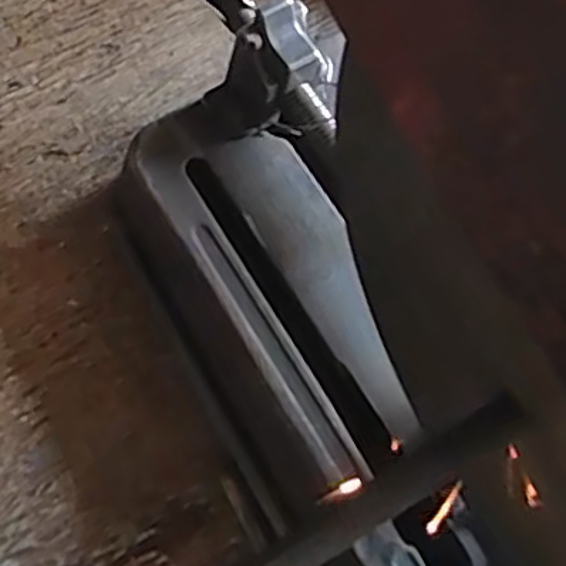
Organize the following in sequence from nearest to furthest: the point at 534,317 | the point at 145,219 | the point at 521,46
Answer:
1. the point at 521,46
2. the point at 534,317
3. the point at 145,219

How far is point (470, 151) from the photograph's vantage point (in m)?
0.171

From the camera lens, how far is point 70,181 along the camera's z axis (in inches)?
19.27

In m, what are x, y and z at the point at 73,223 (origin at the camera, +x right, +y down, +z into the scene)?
(-0.129, -0.035, 0.479)

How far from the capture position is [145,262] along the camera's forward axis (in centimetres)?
47.3

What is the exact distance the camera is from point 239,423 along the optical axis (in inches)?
18.10

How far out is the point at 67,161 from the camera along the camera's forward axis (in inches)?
19.42

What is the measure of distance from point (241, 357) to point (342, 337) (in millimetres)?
70

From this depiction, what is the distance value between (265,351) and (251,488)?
84 millimetres

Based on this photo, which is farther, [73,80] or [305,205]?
[73,80]

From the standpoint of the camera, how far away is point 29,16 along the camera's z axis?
519 millimetres

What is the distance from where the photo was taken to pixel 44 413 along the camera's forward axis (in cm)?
45.1

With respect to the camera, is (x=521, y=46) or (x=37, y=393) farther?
(x=37, y=393)

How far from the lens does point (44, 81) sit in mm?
507

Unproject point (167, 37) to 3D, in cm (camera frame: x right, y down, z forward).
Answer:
(-7.9, -17.0, 53.0)

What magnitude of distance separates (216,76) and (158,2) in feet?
0.241

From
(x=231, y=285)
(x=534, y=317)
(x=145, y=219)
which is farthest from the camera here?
(x=145, y=219)

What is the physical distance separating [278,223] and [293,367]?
0.075 metres

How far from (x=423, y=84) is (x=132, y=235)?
0.326 meters

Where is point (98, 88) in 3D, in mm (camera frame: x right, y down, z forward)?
(-123, -130, 512)

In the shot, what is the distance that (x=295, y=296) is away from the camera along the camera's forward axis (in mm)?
424

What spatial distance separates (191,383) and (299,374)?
78 millimetres

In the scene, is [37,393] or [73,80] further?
[73,80]
